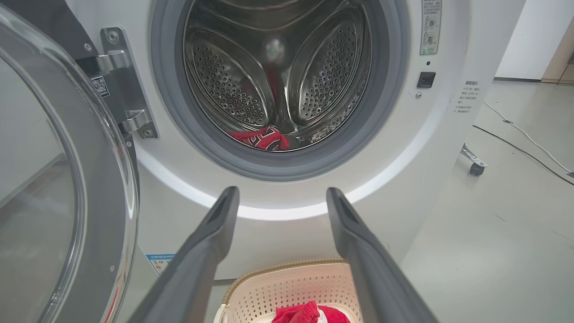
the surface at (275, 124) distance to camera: 15.6in
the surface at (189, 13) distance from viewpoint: 10.3in
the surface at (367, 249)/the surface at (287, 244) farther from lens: the surface at (287, 244)
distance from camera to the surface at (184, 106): 11.7in
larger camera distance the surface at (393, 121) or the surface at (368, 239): the surface at (393, 121)
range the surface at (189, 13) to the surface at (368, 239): 12.2in
